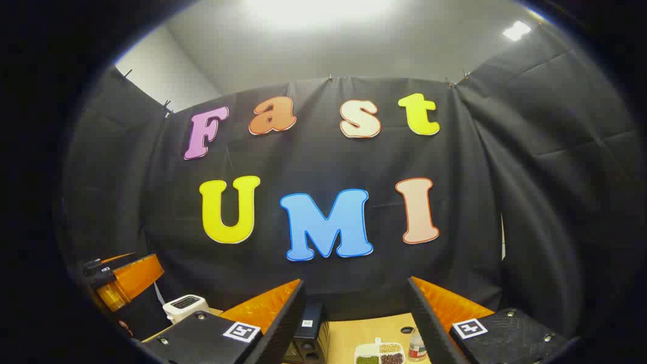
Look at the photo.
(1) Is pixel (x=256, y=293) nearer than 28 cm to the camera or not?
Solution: No
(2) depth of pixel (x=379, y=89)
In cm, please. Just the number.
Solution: 91.9
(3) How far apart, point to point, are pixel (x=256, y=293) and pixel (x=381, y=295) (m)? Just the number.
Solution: 0.527
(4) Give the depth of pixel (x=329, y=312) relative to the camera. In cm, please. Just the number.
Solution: 63.9
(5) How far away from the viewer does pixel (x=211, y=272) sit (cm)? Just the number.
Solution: 69.8
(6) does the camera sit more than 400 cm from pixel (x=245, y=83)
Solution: No
